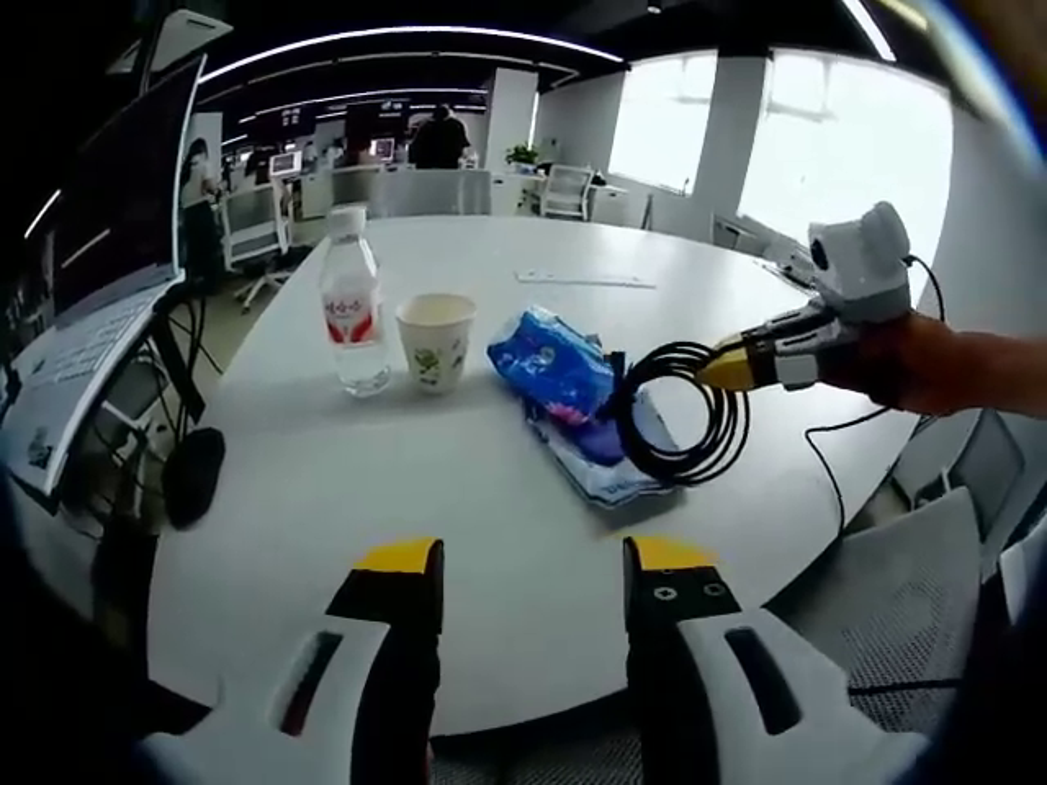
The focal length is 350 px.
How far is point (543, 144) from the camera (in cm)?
539.0
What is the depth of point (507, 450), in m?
0.285
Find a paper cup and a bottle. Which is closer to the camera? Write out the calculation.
Paper cup: pixel (422, 326), depth ≈ 27.4 cm
Bottle: pixel (350, 295), depth ≈ 24.4 cm
Depths: 24.4 < 27.4
Answer: bottle
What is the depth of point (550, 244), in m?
0.818
